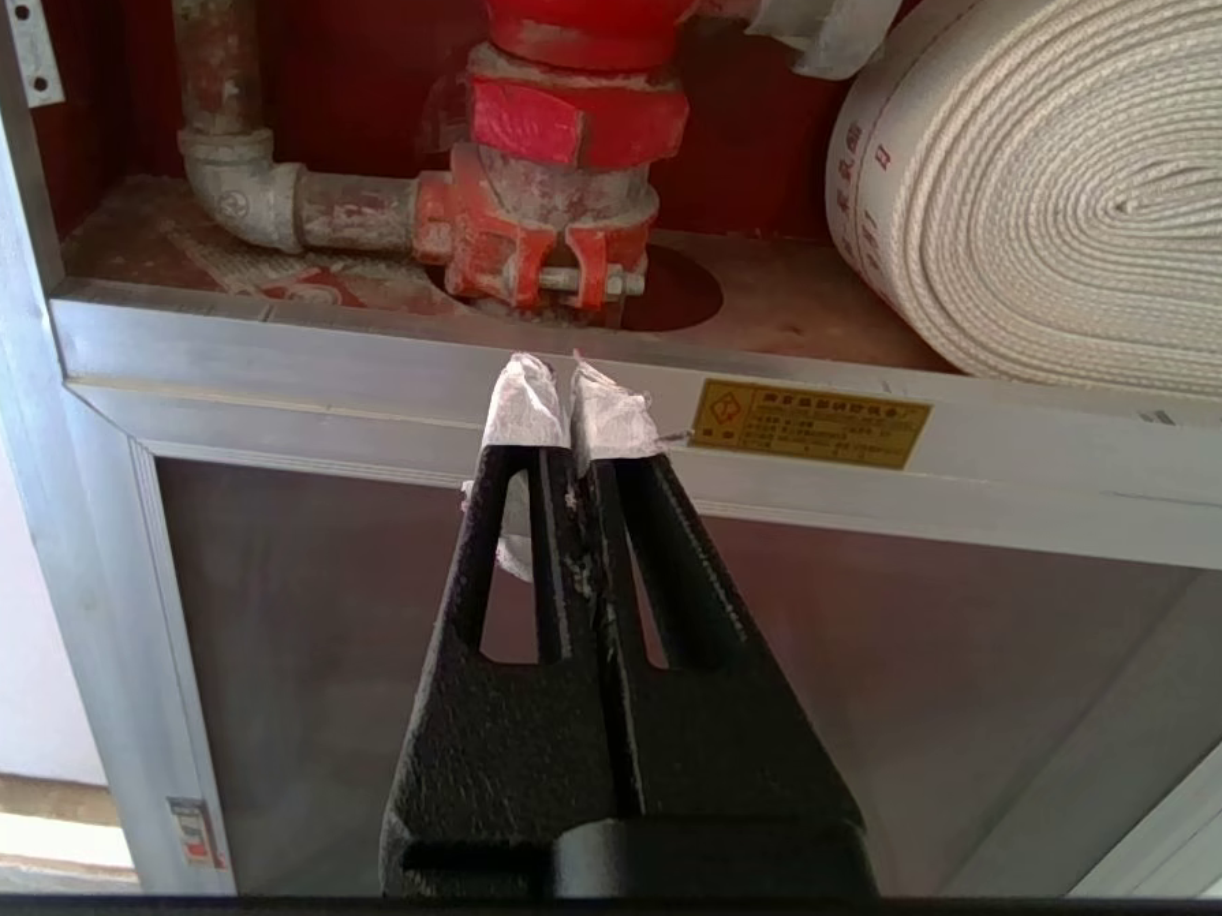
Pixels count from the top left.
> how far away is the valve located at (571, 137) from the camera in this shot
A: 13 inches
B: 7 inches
A
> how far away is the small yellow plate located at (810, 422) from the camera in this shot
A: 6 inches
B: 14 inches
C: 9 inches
B
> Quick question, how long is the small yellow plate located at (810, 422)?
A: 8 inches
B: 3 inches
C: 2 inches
B
